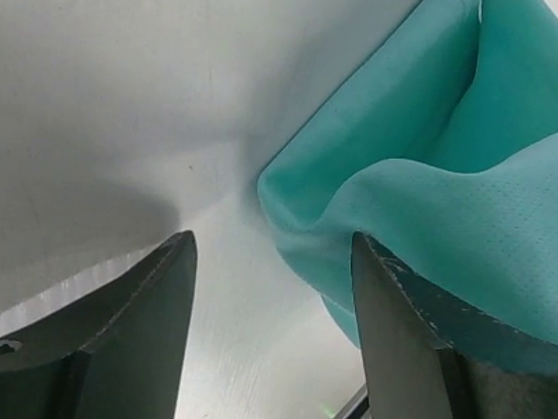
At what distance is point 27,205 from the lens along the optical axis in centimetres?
10.5

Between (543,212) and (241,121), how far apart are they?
81mm

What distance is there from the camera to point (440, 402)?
0.227 ft

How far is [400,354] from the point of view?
3.62 inches

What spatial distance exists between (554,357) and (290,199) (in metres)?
0.106

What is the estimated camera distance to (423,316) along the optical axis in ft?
0.289

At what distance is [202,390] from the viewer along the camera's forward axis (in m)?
0.230

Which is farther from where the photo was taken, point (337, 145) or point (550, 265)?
point (337, 145)

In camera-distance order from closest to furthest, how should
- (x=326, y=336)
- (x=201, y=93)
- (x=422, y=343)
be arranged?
(x=422, y=343) → (x=201, y=93) → (x=326, y=336)

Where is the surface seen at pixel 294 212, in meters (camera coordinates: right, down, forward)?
(0.005, 0.001, 0.166)

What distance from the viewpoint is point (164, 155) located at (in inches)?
5.11

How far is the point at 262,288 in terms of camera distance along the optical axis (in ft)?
0.729

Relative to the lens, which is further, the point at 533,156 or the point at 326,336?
the point at 326,336

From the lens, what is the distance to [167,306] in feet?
0.377

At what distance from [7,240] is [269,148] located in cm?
8.2

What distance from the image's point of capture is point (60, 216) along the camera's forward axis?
0.114m

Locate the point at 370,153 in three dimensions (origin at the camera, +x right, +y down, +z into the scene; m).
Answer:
(0.033, -0.020, 0.193)

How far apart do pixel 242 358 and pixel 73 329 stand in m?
0.172

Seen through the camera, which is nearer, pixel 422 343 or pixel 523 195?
pixel 422 343

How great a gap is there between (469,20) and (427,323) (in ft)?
0.545

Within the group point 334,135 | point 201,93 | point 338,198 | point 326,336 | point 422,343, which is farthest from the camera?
point 326,336

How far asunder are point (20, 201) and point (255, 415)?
243mm

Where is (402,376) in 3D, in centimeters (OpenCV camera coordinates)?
(2.0, 2.7, 9.0)
